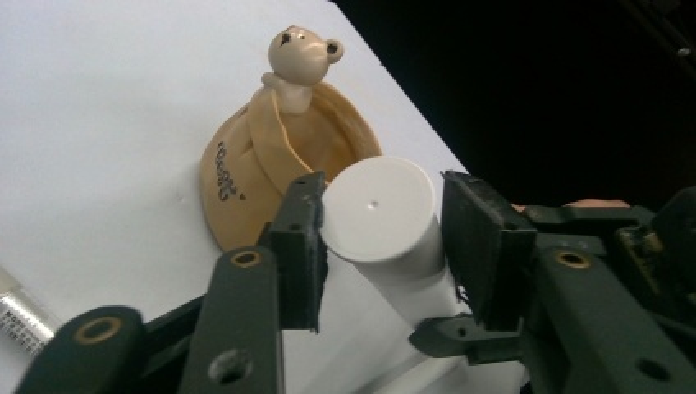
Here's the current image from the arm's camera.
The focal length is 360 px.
Prompt: Measure how far the point at [565, 199] and the point at [230, 92] are from each other. I need it in inches.
Response: 39.1 in.

Prompt: distance from the point at [128, 97] to the point at [647, 224]? I need it in inches.
Response: 10.8 in.

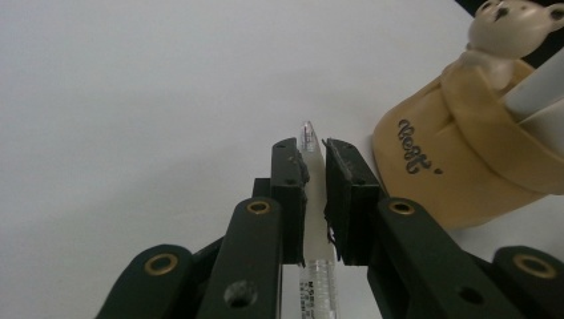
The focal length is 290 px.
Prompt: Measure how far the point at [551, 113] and the point at [15, 158] are from each other. I need it in inches.
Response: 8.0 in.

Prompt: distance from the point at [409, 80] to the point at [91, 241]? I need it in inches.
Response: 10.5 in.

